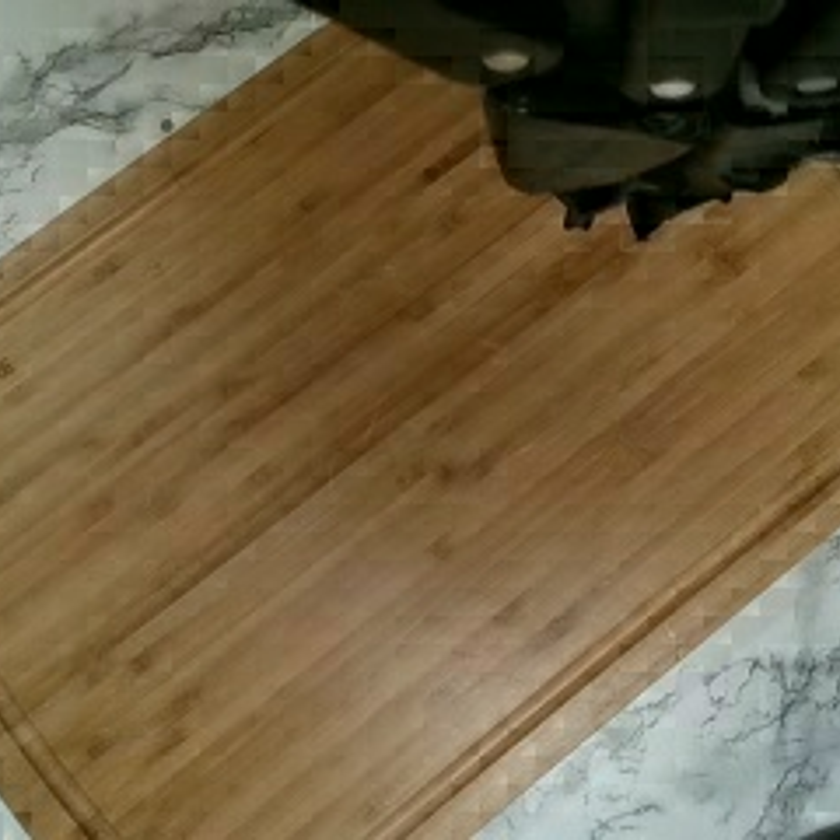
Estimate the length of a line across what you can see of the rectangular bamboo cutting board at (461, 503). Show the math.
Actual size ≈ 29.6 cm
Opposite edges: (187, 126), (613, 712)
Apparent size = √((613 − 187)² + (712 − 126)²) = 724 px
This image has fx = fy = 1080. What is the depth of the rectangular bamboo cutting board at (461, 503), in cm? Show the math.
Depth = focal length × actual size ÷ apparent size = 1080 × 29.6 ÷ 724 = 44.2 cm
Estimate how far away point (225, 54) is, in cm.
48.8
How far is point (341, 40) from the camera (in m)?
0.47
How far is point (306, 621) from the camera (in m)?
0.41
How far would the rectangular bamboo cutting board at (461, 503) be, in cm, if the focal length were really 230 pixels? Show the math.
Depth = focal length × actual size ÷ apparent size = 230 × 29.6 ÷ 724 = 9.4 cm
